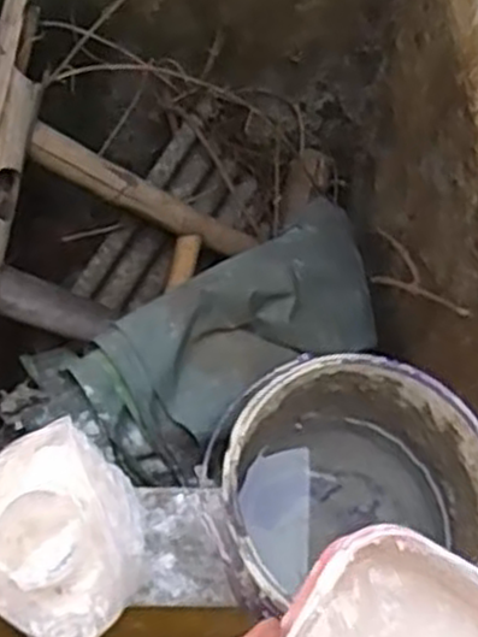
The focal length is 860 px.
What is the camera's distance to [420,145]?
48.35 inches

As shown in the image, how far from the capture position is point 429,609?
0.385 meters

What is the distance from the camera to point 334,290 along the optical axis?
4.066ft

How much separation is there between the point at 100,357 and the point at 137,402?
0.073 metres

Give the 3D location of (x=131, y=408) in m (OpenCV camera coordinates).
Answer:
(-0.133, 0.107, 1.070)

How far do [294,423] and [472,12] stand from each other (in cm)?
55.8

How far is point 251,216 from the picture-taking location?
1643 millimetres

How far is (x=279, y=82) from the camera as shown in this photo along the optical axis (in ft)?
4.792

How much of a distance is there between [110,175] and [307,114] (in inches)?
19.15

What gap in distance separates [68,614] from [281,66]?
1002 millimetres

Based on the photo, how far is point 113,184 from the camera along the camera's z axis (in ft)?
4.025

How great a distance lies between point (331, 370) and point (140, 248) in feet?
2.632

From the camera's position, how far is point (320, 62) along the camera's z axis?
142.3 cm

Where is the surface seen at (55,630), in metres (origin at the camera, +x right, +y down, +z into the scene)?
(-0.143, 0.237, 0.691)

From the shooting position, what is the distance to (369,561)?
0.389 m

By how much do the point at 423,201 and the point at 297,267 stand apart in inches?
8.04

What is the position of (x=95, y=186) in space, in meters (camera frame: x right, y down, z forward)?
(-0.206, -0.190, 1.210)

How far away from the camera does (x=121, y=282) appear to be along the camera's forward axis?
4.556ft
